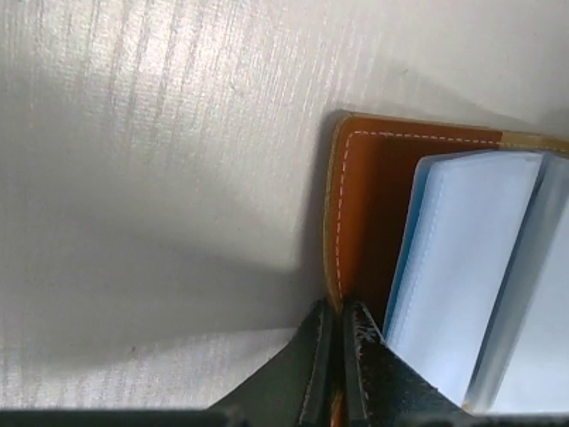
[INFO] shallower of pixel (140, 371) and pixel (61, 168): pixel (61, 168)
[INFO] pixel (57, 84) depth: 10.0 cm
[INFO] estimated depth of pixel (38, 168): 10.3 cm
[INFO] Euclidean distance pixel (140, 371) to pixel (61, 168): 5.0 cm
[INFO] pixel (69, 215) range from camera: 10.9 cm
